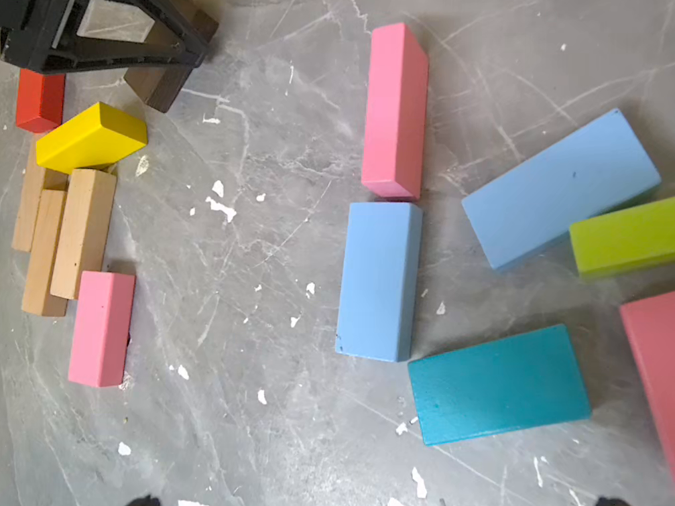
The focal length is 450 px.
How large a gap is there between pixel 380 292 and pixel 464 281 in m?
0.034

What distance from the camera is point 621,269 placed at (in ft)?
0.456

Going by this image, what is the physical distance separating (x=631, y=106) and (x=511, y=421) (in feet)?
0.376

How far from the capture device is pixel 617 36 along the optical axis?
0.546 ft

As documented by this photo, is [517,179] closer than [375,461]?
Yes

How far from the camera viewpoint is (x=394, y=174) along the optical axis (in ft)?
0.566

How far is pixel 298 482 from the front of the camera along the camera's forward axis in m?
0.205

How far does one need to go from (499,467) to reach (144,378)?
196mm

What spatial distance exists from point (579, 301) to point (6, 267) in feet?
1.245

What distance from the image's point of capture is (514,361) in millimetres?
153

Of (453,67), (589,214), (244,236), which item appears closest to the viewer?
(589,214)

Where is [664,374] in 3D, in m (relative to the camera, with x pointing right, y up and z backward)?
(0.101, -0.035, -0.133)

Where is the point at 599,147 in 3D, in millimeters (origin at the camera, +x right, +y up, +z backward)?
(90, 33, -150)

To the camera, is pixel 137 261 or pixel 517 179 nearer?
pixel 517 179

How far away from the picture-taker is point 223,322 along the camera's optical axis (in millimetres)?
239

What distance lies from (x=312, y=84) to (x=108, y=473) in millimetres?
233

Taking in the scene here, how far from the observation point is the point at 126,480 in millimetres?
258

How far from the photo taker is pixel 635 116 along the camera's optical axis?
15.9 centimetres

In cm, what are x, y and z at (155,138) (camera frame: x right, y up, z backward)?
(-10.9, 6.5, -28.7)

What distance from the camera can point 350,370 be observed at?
200 mm

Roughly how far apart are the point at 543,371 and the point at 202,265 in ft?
0.588

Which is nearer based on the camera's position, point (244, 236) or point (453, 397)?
point (453, 397)

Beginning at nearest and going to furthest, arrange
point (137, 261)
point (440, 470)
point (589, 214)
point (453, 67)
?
point (589, 214), point (440, 470), point (453, 67), point (137, 261)
